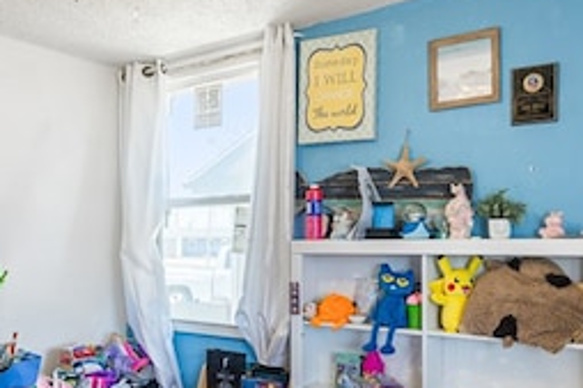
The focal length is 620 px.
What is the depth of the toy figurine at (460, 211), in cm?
276.4
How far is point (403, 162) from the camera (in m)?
3.000
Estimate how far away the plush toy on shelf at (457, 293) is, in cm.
275.0
